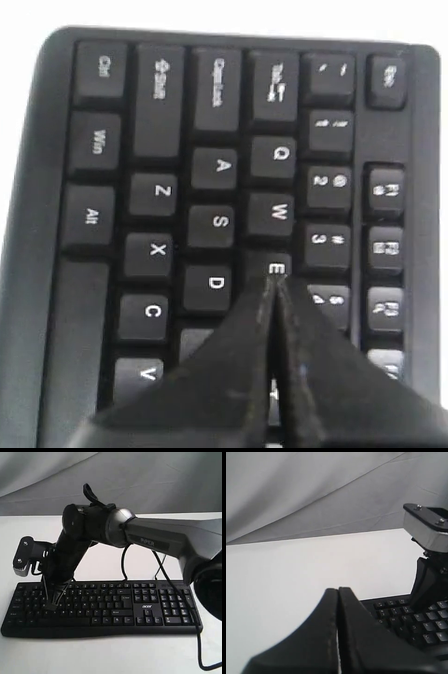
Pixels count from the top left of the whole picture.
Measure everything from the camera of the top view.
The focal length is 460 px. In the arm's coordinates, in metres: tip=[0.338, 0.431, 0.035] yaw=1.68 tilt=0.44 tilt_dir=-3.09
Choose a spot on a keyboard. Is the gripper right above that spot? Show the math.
Keyboard: pixel (159, 141)
Where the gripper would land: (269, 318)
Offset right in the image: about -0.037 m
Offset up in the image: about 0.055 m
Image right, in the arm's axes = (cos(yaw), sin(yaw)) = (cos(1.68), sin(1.68)) = (-0.109, 0.994)
Image up, in the arm's axes = (-sin(yaw), cos(yaw)) = (-0.994, -0.109)
Move = offset right * image right + offset up * image up = -0.037 * (-0.109, 0.994) + 0.055 * (-0.994, -0.109) = (-0.051, -0.043) m
Target = tip + move = (0.338, 0.431) + (-0.051, -0.043) = (0.287, 0.388) m
Length of the move = sqrt((-0.051)^2 + (-0.043)^2) = 0.067 m
Lined up (within 0.02 m)? 0.067 >= 0.02, so no
